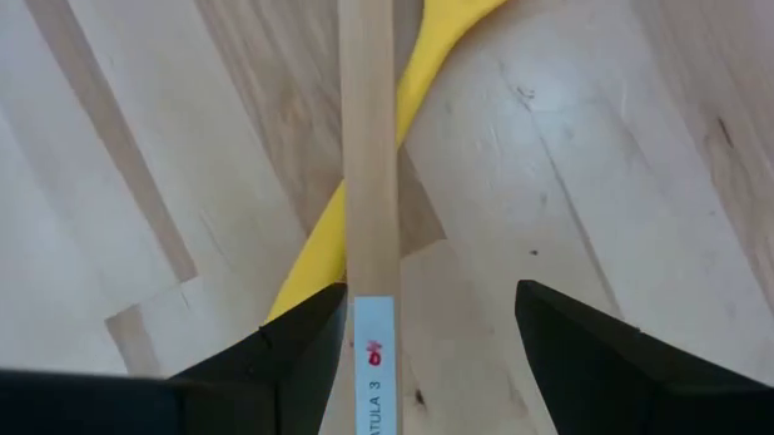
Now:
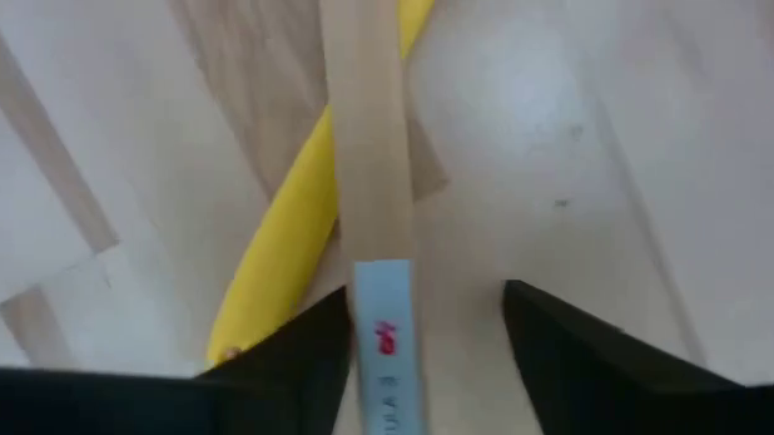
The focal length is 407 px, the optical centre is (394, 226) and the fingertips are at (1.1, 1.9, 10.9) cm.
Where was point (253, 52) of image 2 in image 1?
[303, 136]
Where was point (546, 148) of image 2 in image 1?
[521, 212]
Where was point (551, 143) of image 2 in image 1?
[525, 208]
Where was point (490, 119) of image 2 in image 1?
[477, 190]
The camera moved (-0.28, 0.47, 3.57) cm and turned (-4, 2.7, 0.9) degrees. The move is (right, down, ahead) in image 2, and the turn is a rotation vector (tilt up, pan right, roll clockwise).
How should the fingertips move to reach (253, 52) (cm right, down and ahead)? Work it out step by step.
In image 1: (303, 136)
Lens distortion: small
Without the rotation = (303, 136) rotated by (4, -2.7, -0.9) degrees = (279, 106)
Parallax in y = 106 - 52 = 54 px
Pixels from centre = 106 - 226 = -120 px
Depth = (focal length * move down - pixels from centre * move ahead) / parallax = (407 * 0.47 - (-120) * 3.57) / 54 = (191.29 - (-428.4)) / 54 = 619.69 / 54 = 11.5 cm
Right of the camera = (x - centre x) * depth / focal length = (253 - 394) * 11.5 / 407 = -4.0 cm
Down from the camera = (y - centre y) * depth / focal length = (52 - 226) * 11.5 / 407 = -4.9 cm
Offset = (right, down, depth) - fingertips = (-4.0, -4.9, 11.5) - (1.1, 1.9, 10.9) = (-5.1, -6.8, 0.6) cm
Would closing now pinch that exact spot? no
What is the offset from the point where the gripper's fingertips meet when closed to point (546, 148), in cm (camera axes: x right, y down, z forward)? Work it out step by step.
In image 1: (521, 212)
Lens distortion: small
Without the rotation = (521, 212) rotated by (4, -2.7, -0.9) degrees = (500, 182)
Parallax in x = 500 - 546 = -46 px
Pixels from centre = 500 - 394 = 106 px
Depth = (focal length * move right - pixels from centre * move ahead) / parallax = (407 * (-0.28) - 106 * 3.57) / (-46) = (-113.96 - 378.42) / (-46) = -492.38 / (-46) = 10.7 cm
Right of the camera = (x - centre x) * depth / focal length = (546 - 394) * 10.7 / 407 = 4.0 cm
Down from the camera = (y - centre y) * depth / focal length = (148 - 226) * 10.7 / 407 = -2.1 cm
Offset = (right, down, depth) - fingertips = (4.0, -2.1, 10.7) - (1.1, 1.9, 10.9) = (2.9, -4.0, -0.2) cm
Would closing now pinch that exact spot? no
